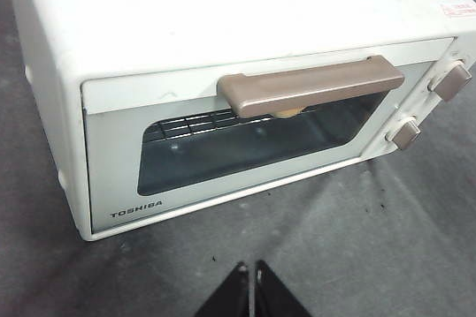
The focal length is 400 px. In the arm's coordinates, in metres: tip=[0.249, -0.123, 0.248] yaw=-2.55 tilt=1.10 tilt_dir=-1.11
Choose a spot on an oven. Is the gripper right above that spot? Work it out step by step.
Oven: pixel (229, 18)
Spot straight below the gripper: below the picture
Gap right in the picture ≈ -0.013 m
Gap up in the picture ≈ 0.164 m
Picture right, in the arm's axes = (cos(yaw), sin(yaw)) = (cos(-2.55), sin(-2.55)) = (-0.830, -0.558)
Picture up, in the arm's axes = (-sin(yaw), cos(yaw)) = (0.558, -0.830)
Move = gap right × picture right + gap up × picture up = -0.013 × (-0.830, -0.558) + 0.164 × (0.558, -0.830) = (0.102, -0.129) m
Goal = tip + move = (0.249, -0.123) + (0.102, -0.129) = (0.351, -0.252) m
Length of the move = √(0.102² + (-0.129)²) = 0.164 m
Lined up (within 0.02 m)? 0.164 ≥ 0.02, so no
